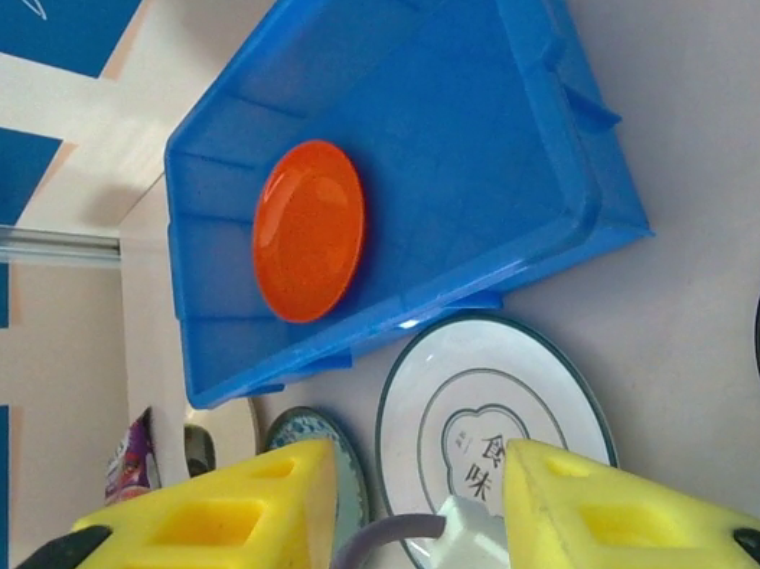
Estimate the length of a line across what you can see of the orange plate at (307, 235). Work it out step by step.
Real size ≈ 14.9 cm
Opposite edges: (301, 321), (315, 140)
Size in the image = √((315 - 301)² + (321 - 140)²) = 182 px
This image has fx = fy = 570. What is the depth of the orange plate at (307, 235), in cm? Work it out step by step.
Distance = focal length × real size / size in the image = 570 × 14.9 / 182 = 46.7 cm
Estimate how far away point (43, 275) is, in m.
0.845
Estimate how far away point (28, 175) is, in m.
0.703
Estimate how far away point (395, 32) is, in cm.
42.0
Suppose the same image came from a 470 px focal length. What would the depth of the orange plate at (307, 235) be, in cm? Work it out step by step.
Distance = focal length × real size / size in the image = 470 × 14.9 / 182 = 38.5 cm
